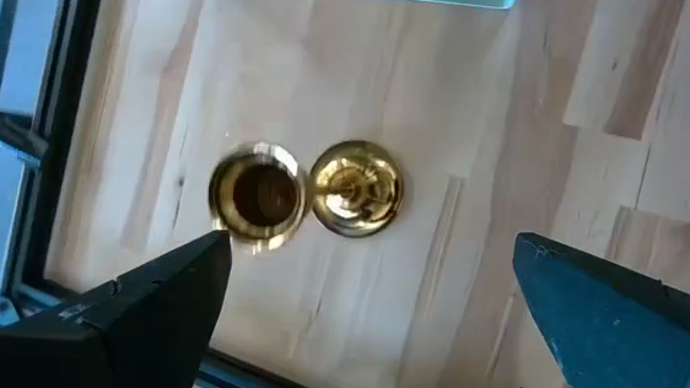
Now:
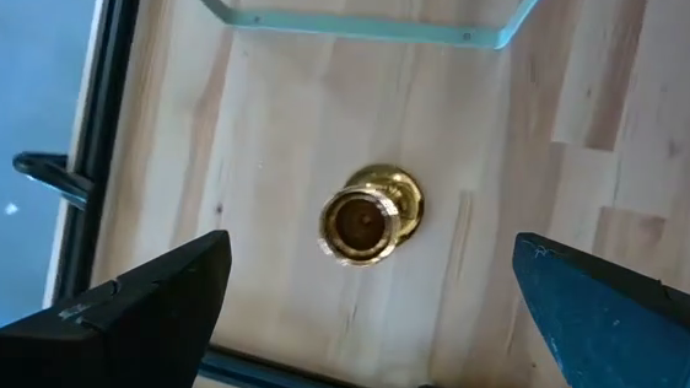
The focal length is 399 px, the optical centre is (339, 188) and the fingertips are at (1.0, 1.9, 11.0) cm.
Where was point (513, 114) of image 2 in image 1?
[519, 89]
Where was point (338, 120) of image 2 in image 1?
[313, 90]
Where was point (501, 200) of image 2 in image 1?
[497, 190]
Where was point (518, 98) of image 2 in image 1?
[526, 69]
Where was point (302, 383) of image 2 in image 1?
[254, 382]
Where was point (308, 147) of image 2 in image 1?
[280, 118]
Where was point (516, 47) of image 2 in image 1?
[526, 6]
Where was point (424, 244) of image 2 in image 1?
[401, 236]
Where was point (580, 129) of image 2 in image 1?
[600, 110]
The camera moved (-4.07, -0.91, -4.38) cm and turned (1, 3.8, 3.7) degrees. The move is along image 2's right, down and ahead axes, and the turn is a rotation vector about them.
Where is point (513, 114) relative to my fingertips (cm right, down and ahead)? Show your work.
In image 1: (519, 89)
Lens distortion: small
Corrected for the turn = (519, 89) rotated by (-1, -3.8, -3.7) degrees = (481, 89)
Disparity in x = 481 − 513 = -32 px
Pixels from centre = 481 − 339 = 142 px
Depth = (focal length × move right − pixels from centre × move ahead) ÷ disparity = (399 × (-4.07) − 142 × (-4.38)) ÷ (-32) = (-1623.93 − (-621.96)) ÷ (-32) = -1001.97 ÷ (-32) = 31.3 cm
Right of the camera ≈ 13.8 cm
Down from the camera ≈ -5.8 cm
Offset = (right, down, depth) − fingertips = (13.8, -5.8, 31.3) − (1.0, 1.9, 11.0) = (12.8, -7.7, 20.3) cm
Between the fingers? no
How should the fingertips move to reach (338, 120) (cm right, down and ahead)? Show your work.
In image 1: (313, 90)
Lens distortion: small
Corrected for the turn = (313, 90) rotated by (-1, -3.8, -3.7) degrees = (280, 99)
Disparity in x = 280 − 338 = -58 px
Pixels from centre = 280 − 339 = -59 px
Depth = (focal length × move right − pixels from centre × move ahead) ÷ disparity = (399 × (-4.07) − (-59) × (-4.38)) ÷ (-58) = (-1623.93 − 258.42) ÷ (-58) = -1882.35 ÷ (-58) = 32.5 cm
Right of the camera = (x − centre x) × depth ÷ focal length = (338 − 339) × 32.5 ÷ 399 = -0.1 cm
Down from the camera = (y − centre y) × depth ÷ focal length = (120 − 188) × 32.5 ÷ 399 = -5.5 cm
Offset = (right, down, depth) − fingertips = (-0.1, -5.5, 32.5) − (1.0, 1.9, 11.0) = (-1.1, -7.4, 21.5) cm
Between the fingers? no
